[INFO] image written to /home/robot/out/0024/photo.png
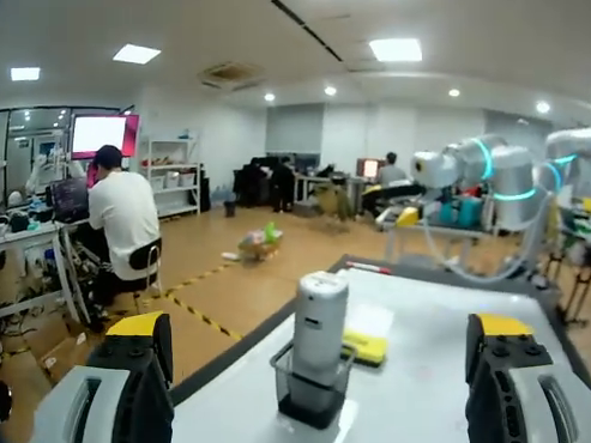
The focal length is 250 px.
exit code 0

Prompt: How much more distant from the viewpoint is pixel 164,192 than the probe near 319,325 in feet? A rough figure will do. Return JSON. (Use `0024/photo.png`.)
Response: {"result_ft": 14}

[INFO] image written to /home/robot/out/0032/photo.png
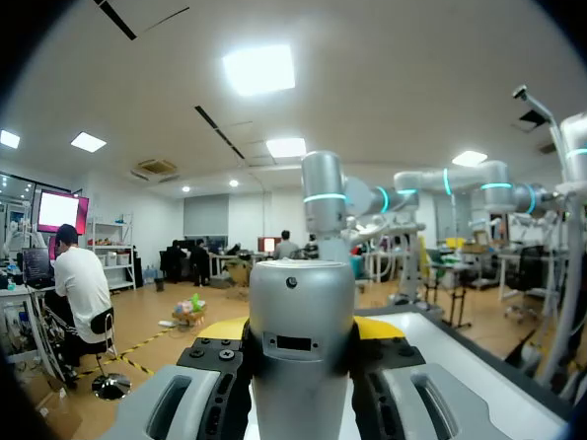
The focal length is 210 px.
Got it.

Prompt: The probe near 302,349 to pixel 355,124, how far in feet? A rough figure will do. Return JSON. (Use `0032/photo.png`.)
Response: {"result_ft": 10}

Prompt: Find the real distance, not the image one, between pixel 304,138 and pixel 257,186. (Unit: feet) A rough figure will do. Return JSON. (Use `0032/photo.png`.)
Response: {"result_ft": 8}

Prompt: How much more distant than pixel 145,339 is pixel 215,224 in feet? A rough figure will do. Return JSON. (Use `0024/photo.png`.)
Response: {"result_ft": 13}

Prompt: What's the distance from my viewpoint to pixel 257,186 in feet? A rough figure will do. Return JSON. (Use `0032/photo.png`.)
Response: {"result_ft": 17}

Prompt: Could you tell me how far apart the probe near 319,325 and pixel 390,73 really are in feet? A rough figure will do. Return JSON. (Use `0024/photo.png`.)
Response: {"result_ft": 13}

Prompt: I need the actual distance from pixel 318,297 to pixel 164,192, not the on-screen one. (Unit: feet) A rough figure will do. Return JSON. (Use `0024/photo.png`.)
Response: {"result_ft": 16}

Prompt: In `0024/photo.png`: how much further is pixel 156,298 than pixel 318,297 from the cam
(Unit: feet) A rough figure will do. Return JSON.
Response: {"result_ft": 5}

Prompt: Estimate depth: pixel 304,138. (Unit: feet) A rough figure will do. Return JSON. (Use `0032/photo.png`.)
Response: {"result_ft": 10}

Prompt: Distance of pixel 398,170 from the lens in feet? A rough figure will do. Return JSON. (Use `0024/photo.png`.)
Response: {"result_ft": 12}

